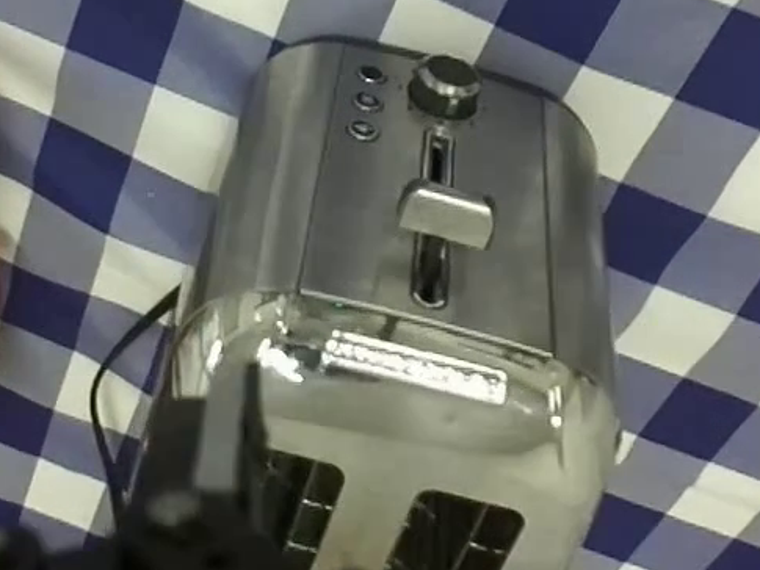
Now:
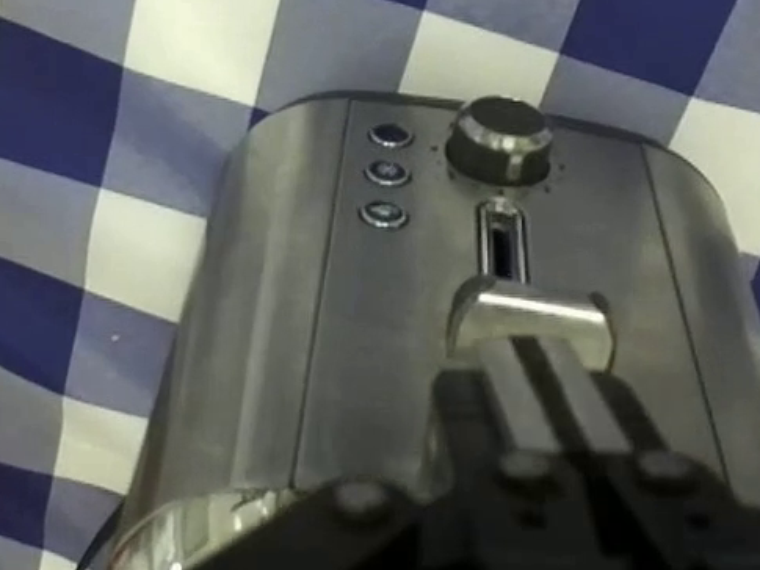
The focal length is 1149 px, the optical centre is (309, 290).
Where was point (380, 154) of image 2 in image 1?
[363, 87]
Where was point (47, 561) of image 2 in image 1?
[76, 360]
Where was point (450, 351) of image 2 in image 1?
[395, 224]
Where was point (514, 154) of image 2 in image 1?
[453, 97]
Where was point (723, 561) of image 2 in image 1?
on the gripper
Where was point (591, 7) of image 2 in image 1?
out of view
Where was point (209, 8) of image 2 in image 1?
out of view
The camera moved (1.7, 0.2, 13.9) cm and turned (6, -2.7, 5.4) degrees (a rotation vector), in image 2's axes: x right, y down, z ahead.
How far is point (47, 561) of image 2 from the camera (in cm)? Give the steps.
Same point in image 1: (76, 360)
Lens distortion: small
Corrected for the turn = (76, 360) rotated by (-6, 2.7, -5.4) degrees = (143, 500)
Disparity in x = 143 - 47 = 96 px
Pixels from centre = 143 - 309 = -166 px
Depth = (focal length * move right - pixels from centre * move ahead) / disparity = (1149 * 1.7 - (-166) * 13.9) / 96 = (1953.3 - (-2307.4)) / 96 = 4260.7 / 96 = 44.4 cm
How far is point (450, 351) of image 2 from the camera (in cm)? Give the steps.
Same point in image 1: (395, 224)
Lens distortion: small
Corrected for the turn = (395, 224) rotated by (-6, 2.7, -5.4) degrees = (449, 334)
Disparity in y = 334 - 351 = -17 px
Pixels from centre = 334 - 290 = 44 px
Depth = (focal length * move down - pixels from centre * move ahead) / disparity = (1149 * 0.2 - 44 * 13.9) / (-17) = (229.8 - 611.6) / (-17) = -381.8 / (-17) = 22.5 cm
